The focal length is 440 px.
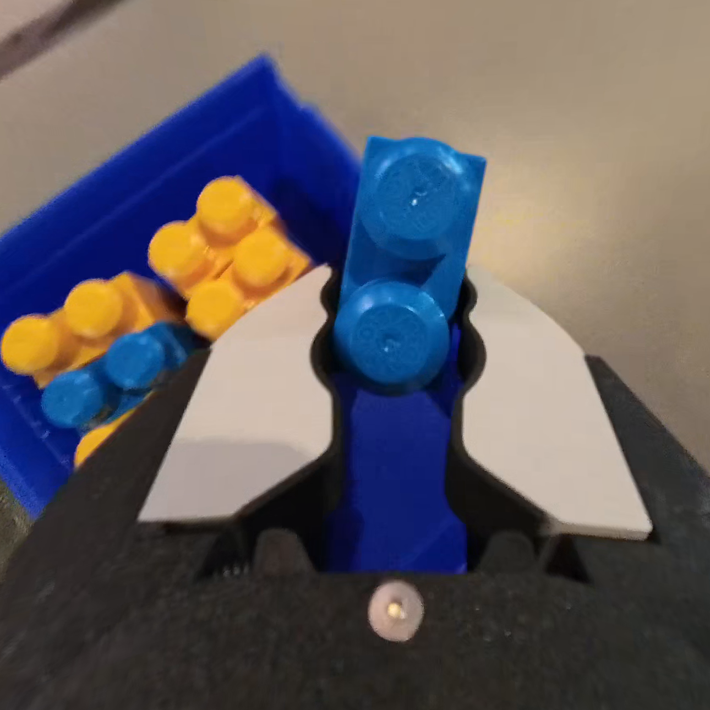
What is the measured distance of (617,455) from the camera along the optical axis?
71 millimetres

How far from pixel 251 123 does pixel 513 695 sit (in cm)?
26.8

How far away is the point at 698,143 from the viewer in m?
0.301

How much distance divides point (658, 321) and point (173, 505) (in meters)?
0.347

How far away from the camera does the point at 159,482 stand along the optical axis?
72mm

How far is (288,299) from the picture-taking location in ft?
0.360

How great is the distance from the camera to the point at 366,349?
0.099 m

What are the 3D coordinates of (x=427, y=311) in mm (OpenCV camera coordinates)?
(17, -10, 97)

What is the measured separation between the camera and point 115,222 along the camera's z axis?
0.249 metres

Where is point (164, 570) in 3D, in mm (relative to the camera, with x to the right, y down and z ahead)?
(-23, 26, 62)

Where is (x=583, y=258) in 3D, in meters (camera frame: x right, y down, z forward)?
(0.171, -0.073, 0.307)

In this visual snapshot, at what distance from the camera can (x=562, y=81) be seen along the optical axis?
307 mm

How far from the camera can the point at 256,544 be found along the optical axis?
0.229 feet

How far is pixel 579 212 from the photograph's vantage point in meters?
0.307

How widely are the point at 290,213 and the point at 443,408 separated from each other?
0.175m
